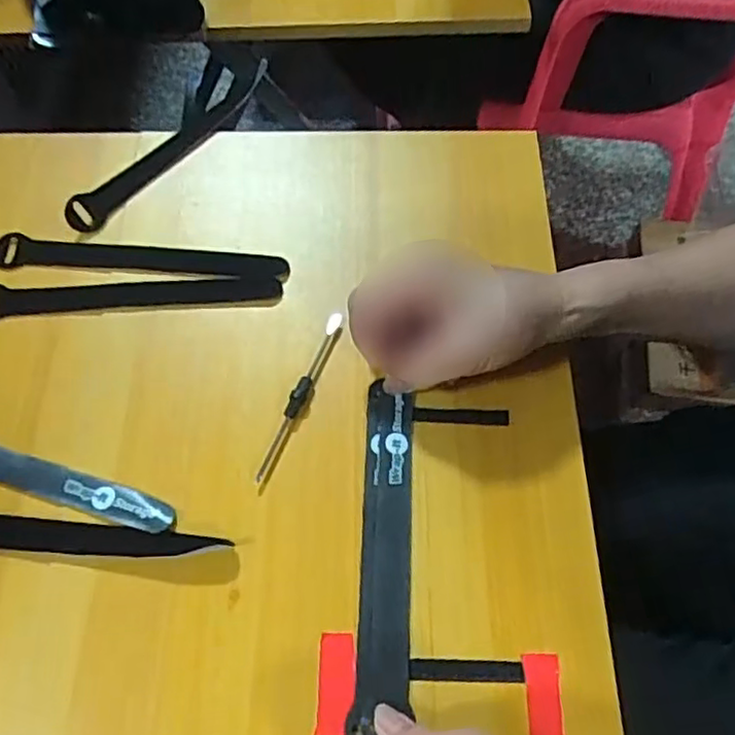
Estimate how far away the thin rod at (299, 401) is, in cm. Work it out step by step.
Edges: (338, 312), (259, 488)
Real span ~ 11.6 cm
Span in the image = sqrt((338 - 259)**2 + (488 - 312)**2) = 193 px
Focal length ~ 670 px
Depth = focal length * real span / span in the image = 670 * 11.6 / 193 = 40.3 cm
